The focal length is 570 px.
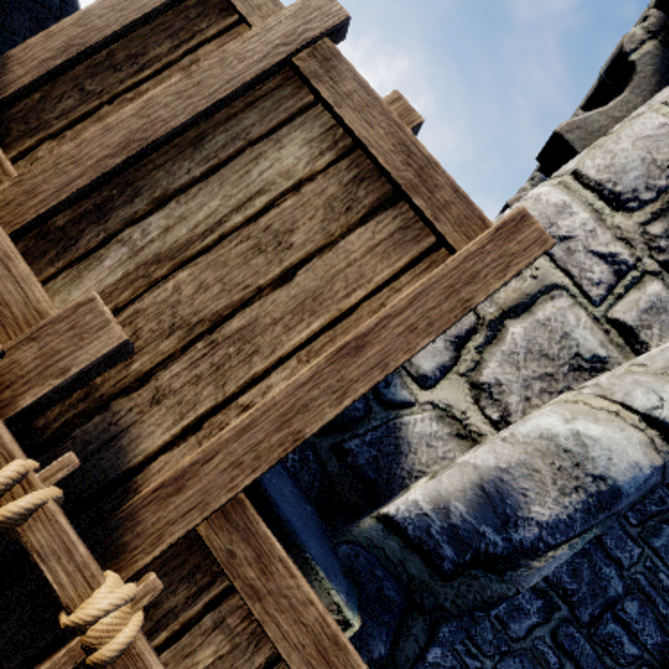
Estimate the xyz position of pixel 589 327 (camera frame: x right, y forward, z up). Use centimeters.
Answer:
(100, 247, 4)

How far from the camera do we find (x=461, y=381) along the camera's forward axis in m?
2.46

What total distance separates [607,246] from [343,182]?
4.19ft

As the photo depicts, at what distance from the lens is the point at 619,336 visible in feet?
8.08

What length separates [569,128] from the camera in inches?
118

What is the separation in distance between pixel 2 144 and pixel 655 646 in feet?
22.3

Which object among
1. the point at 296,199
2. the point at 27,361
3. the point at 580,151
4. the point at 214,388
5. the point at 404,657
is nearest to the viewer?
the point at 27,361

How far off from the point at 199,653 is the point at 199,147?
58.3 inches

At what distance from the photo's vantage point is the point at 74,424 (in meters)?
1.60

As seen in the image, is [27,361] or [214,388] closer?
[27,361]

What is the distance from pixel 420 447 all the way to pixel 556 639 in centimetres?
468

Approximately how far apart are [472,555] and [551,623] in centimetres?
473

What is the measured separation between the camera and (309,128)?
1872mm

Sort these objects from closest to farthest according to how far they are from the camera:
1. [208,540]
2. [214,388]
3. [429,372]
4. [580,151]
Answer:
[208,540] < [214,388] < [429,372] < [580,151]

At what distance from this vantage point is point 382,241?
184 centimetres

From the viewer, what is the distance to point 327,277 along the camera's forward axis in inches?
70.4

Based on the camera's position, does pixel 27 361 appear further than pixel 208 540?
No

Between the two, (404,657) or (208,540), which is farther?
(404,657)

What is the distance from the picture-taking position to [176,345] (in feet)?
5.53

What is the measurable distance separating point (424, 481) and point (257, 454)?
3.03 ft

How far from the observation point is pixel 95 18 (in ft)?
6.45

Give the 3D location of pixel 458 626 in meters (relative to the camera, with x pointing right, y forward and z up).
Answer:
(0.40, 2.07, -0.98)

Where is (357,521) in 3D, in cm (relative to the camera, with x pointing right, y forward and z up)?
(7, 231, -72)
